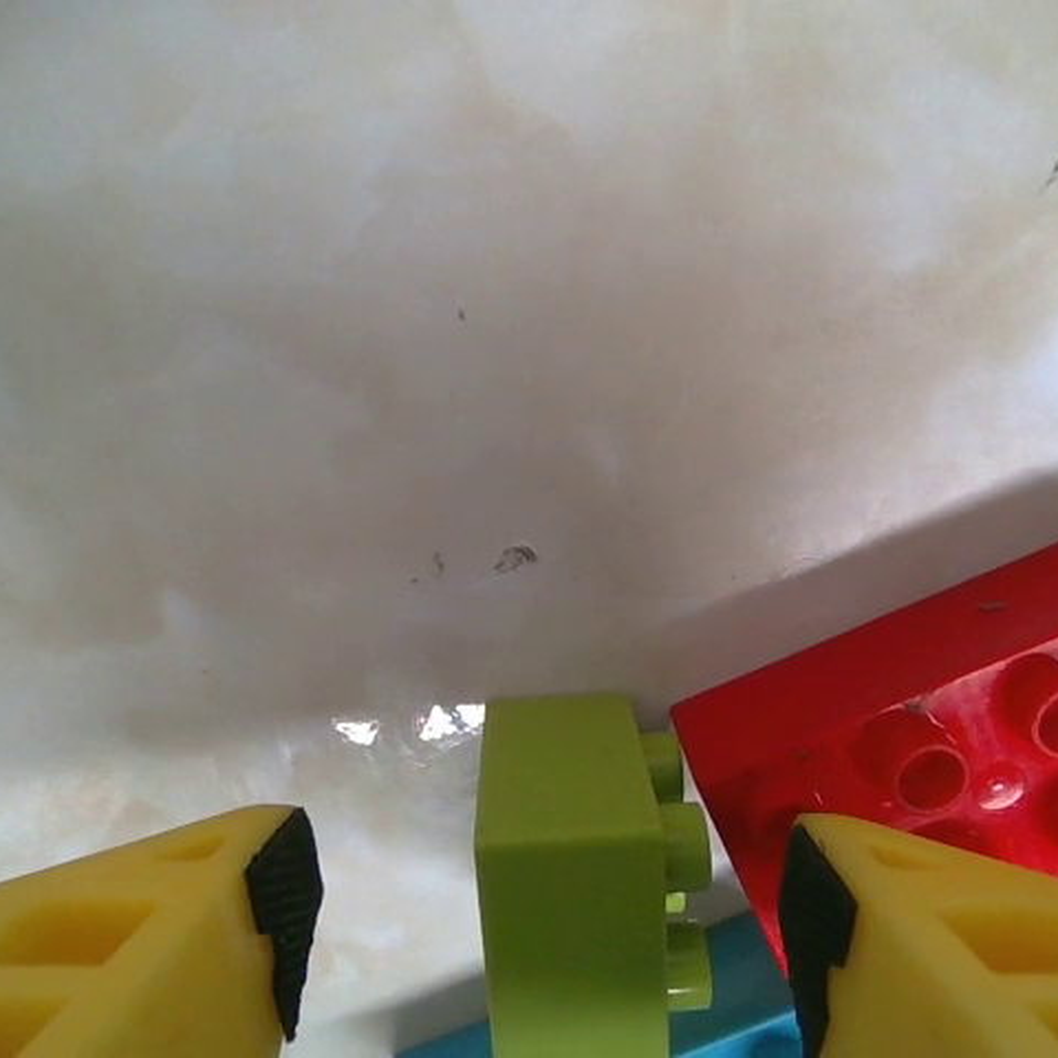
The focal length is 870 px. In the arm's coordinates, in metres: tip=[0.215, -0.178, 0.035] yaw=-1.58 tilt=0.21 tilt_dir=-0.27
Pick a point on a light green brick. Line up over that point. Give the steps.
Light green brick: at (560, 871)
Where the gripper would land: (548, 852)
Offset right in the picture ≈ 0.000 m
Offset up in the picture ≈ 0.002 m
Picture right, in the arm's axes = (cos(yaw), sin(yaw)) = (cos(-1.58), sin(-1.58)) = (-0.009, -1.000)
Picture up, in the arm's axes = (-sin(yaw), cos(yaw)) = (1.000, -0.009)
Move = offset right × picture right + offset up × picture up = 0.000 × (-0.009, -1.000) + 0.002 × (1.000, -0.009) = (0.002, 0.000) m
New position = tip + move = (0.215, -0.178) + (0.002, 0.000) = (0.217, -0.178) m
Length of the move = √(0.002² + 0.000²) = 0.002 m
Already lined up (within 0.02 m)? 0.002 < 0.02, so yes
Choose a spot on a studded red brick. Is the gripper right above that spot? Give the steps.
Studded red brick: at (997, 728)
Where the gripper would land: (548, 852)
Offset right in the picture ≈ 0.051 m
Offset up in the picture ≈ 0.010 m
Picture right, in the arm's axes = (cos(yaw), sin(yaw)) = (cos(-1.58), sin(-1.58)) = (-0.009, -1.000)
Picture up, in the arm's axes = (-sin(yaw), cos(yaw)) = (1.000, -0.009)
Move = offset right × picture right + offset up × picture up = 0.051 × (-0.009, -1.000) + 0.010 × (1.000, -0.009) = (0.010, -0.051) m
New position = tip + move = (0.215, -0.178) + (0.010, -0.051) = (0.225, -0.229) m
Length of the move = √(0.010² + (-0.051)²) = 0.052 m
Lined up (within 0.02 m)? 0.052 ≥ 0.02, so no
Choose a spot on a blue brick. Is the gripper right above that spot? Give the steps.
Blue brick: at (743, 1010)
Where the gripper would land: (548, 852)
Offset right in the picture ≈ 0.025 m
Offset up in the picture ≈ -0.031 m
Picture right, in the arm's axes = (cos(yaw), sin(yaw)) = (cos(-1.58), sin(-1.58)) = (-0.009, -1.000)
Picture up, in the arm's axes = (-sin(yaw), cos(yaw)) = (1.000, -0.009)
Move = offset right × picture right + offset up × picture up = 0.025 × (-0.009, -1.000) + (-0.031) × (1.000, -0.009) = (-0.031, -0.025) m
New position = tip + move = (0.215, -0.178) + (-0.031, -0.025) = (0.184, -0.203) m
Length of the move = √((-0.031)² + (-0.025)²) = 0.040 m
Lined up (within 0.02 m)? 0.040 ≥ 0.02, so no
